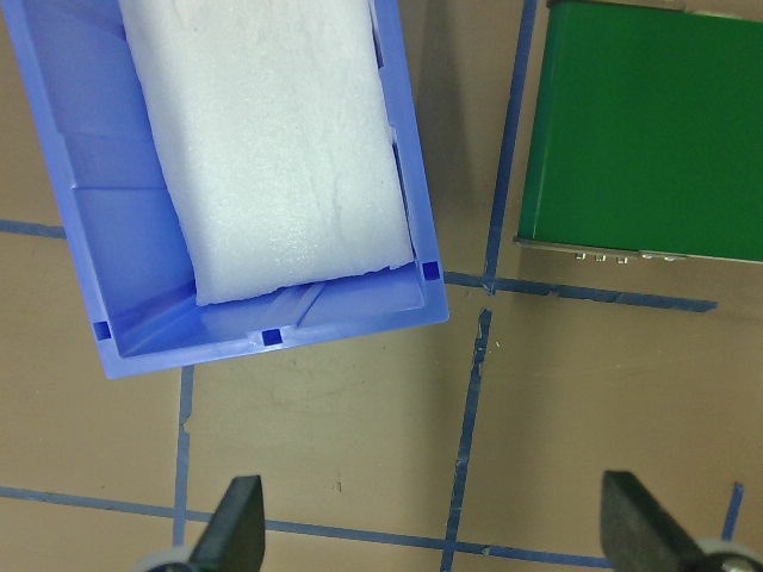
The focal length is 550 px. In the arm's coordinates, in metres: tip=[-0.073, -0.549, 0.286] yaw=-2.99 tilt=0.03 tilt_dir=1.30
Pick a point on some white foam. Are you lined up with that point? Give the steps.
White foam: at (264, 92)
Spot straight below the gripper: (406, 308)
Offset right in the picture ≈ -0.099 m
Offset up in the picture ≈ 0.165 m
Picture right, in the arm's axes = (cos(yaw), sin(yaw)) = (cos(-2.99), sin(-2.99)) = (-0.989, -0.151)
Picture up, in the arm's axes = (-sin(yaw), cos(yaw)) = (0.151, -0.989)
Move = offset right * picture right + offset up * picture up = -0.099 * (-0.989, -0.151) + 0.165 * (0.151, -0.989) = (0.123, -0.148) m
Target = tip + move = (-0.073, -0.549) + (0.123, -0.148) = (0.050, -0.697) m
Length of the move = sqrt(0.123^2 + (-0.148)^2) = 0.192 m
Lined up (within 0.02 m)? 0.192 >= 0.02, so no
